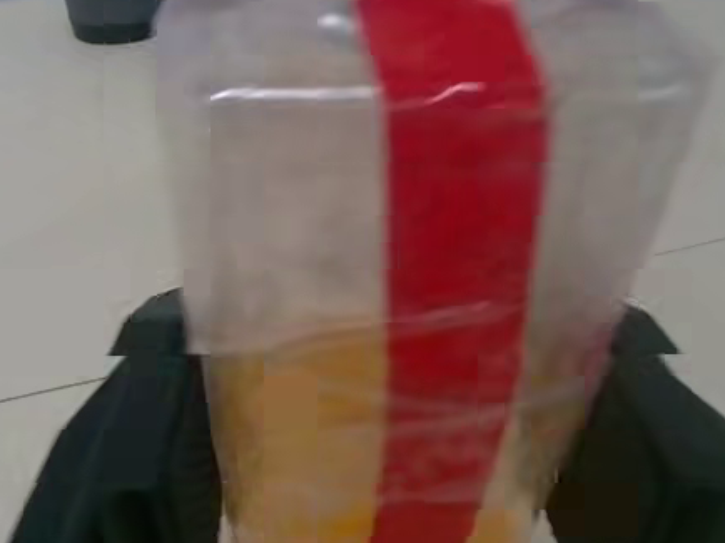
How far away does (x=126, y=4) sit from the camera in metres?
0.379

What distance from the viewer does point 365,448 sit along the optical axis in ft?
0.209

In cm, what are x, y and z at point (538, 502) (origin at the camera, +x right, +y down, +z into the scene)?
(1.9, 2.5, 7.4)

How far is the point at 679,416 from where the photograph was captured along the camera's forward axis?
0.221 ft

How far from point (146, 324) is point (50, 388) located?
13.5 centimetres

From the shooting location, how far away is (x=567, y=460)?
0.072m

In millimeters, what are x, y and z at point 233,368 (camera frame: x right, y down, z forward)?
(-13, 10, 64)

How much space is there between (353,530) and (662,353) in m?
0.039

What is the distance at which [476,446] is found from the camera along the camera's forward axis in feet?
0.214

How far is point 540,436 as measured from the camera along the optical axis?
6.8 cm

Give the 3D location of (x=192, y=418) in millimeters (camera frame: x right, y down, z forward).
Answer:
(-17, 15, 65)

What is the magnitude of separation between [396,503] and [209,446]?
2.0 centimetres

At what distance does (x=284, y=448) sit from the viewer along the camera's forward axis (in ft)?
0.214

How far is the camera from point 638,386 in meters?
0.069

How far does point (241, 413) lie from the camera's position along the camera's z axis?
66 mm
